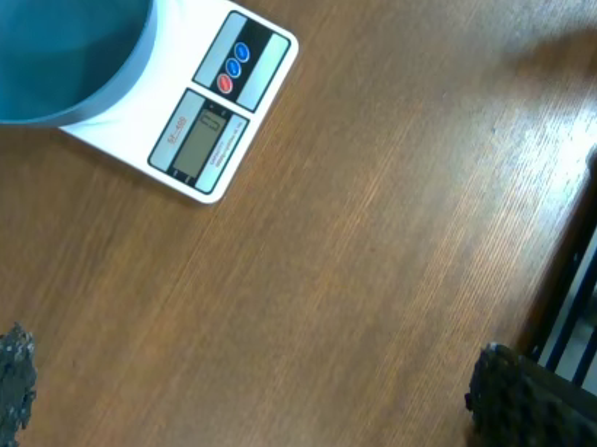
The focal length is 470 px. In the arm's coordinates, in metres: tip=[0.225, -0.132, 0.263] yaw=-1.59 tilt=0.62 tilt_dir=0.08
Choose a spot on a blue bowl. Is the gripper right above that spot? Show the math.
Blue bowl: at (28, 8)
Where the gripper would land: (283, 299)
Gap right in the picture ≈ -0.196 m
Gap up in the picture ≈ 0.219 m
Picture right, in the arm's axes = (cos(yaw), sin(yaw)) = (cos(-1.59), sin(-1.59)) = (-0.019, -1.000)
Picture up, in the arm's axes = (-sin(yaw), cos(yaw)) = (1.000, -0.019)
Move = gap right × picture right + gap up × picture up = -0.196 × (-0.019, -1.000) + 0.219 × (1.000, -0.019) = (0.223, 0.192) m
New position = tip + move = (0.225, -0.132) + (0.223, 0.192) = (0.448, 0.060) m
Distance to move = √(0.223² + 0.192²) = 0.294 m
Lined up (within 0.02 m)? 0.294 ≥ 0.02, so no
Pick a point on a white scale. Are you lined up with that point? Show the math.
White scale: at (176, 130)
Where the gripper would land: (283, 299)
Gap right in the picture ≈ -0.081 m
Gap up in the picture ≈ 0.127 m
Picture right, in the arm's axes = (cos(yaw), sin(yaw)) = (cos(-1.59), sin(-1.59)) = (-0.019, -1.000)
Picture up, in the arm's axes = (-sin(yaw), cos(yaw)) = (1.000, -0.019)
Move = gap right × picture right + gap up × picture up = -0.081 × (-0.019, -1.000) + 0.127 × (1.000, -0.019) = (0.129, 0.079) m
New position = tip + move = (0.225, -0.132) + (0.129, 0.079) = (0.354, -0.053) m
Distance to move = √(0.129² + 0.079²) = 0.151 m
Lined up (within 0.02 m)? 0.151 ≥ 0.02, so no
